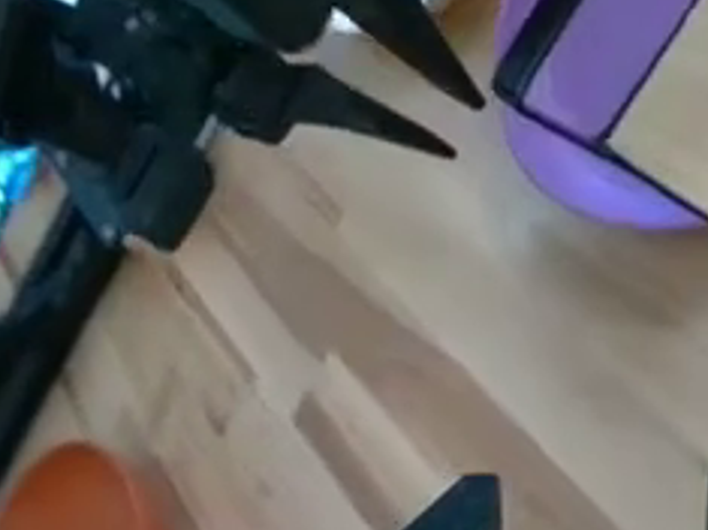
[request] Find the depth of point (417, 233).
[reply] Approx. 47.6 cm.
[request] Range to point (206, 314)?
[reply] Approx. 59.0 cm.
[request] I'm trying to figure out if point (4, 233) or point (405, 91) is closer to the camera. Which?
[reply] Point (405, 91).
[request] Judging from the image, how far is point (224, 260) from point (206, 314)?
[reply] Approx. 3.3 cm.
